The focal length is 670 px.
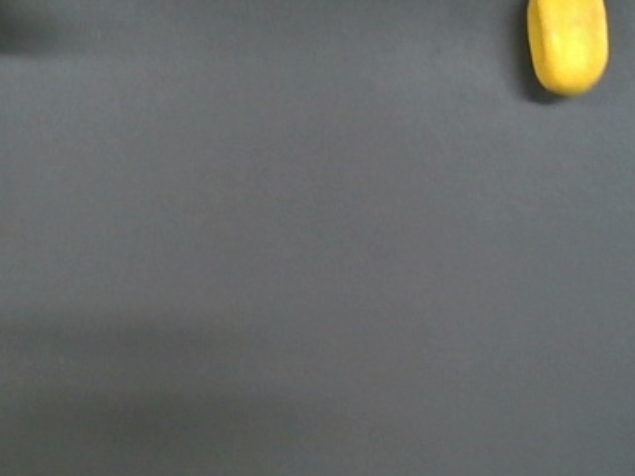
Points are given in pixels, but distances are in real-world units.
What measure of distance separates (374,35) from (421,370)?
0.254 meters

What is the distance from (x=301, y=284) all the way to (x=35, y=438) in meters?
0.253

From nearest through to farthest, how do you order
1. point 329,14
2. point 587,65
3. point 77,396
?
point 587,65, point 329,14, point 77,396

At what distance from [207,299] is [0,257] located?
0.166 metres

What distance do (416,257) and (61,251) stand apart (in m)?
0.273

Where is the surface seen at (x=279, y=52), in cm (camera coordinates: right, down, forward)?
(-2.8, -13.5, 49.4)

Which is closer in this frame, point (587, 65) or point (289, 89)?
point (587, 65)

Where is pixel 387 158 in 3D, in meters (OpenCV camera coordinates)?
(0.051, -0.058, 0.501)

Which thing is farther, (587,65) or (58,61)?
(58,61)

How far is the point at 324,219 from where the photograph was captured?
0.507 metres

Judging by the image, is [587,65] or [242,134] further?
[242,134]

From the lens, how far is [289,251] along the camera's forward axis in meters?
0.510

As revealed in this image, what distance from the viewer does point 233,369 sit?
20.53 inches

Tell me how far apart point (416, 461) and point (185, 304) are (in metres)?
0.221

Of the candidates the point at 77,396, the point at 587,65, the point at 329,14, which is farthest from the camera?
the point at 77,396

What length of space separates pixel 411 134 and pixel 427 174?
32 millimetres

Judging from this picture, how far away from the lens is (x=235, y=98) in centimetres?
49.9

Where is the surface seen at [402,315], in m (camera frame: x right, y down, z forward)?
(0.065, 0.060, 0.514)

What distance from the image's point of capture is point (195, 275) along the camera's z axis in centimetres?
51.4

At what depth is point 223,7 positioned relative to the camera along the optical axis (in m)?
0.492

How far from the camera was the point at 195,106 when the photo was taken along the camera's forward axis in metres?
0.500

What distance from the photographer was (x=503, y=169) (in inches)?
19.68

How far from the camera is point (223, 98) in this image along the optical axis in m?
0.499
